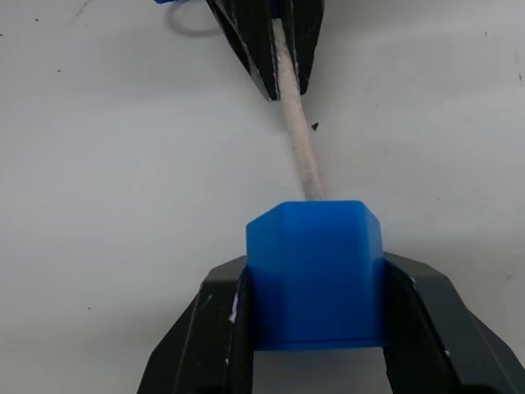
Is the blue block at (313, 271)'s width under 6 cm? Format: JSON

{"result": true}

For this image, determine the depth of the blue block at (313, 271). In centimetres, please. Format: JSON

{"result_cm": 7.7}

